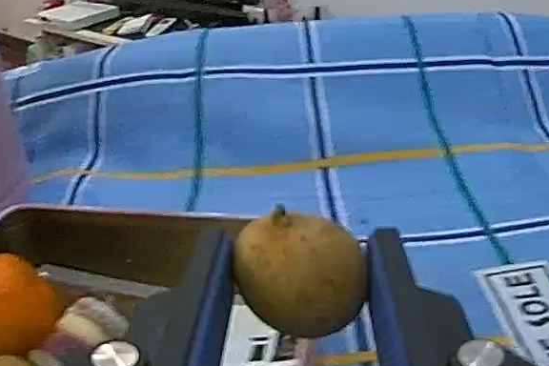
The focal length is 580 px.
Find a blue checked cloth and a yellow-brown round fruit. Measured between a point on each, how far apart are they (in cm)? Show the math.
Blue checked cloth: pixel (498, 138), depth ≈ 37.2 cm
Yellow-brown round fruit: pixel (302, 275), depth ≈ 11.0 cm
Difference in the image plane ≈ 13.2 cm
Depth difference = 37.2 - 11.0 = 26.2 cm
Distance = sqrt(difference in the image plane^2 + depth difference^2) = sqrt(13.2^2 + 26.2^2) = 29.3 cm
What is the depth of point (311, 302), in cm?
10.9
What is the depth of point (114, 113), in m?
0.401
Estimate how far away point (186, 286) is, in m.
0.099
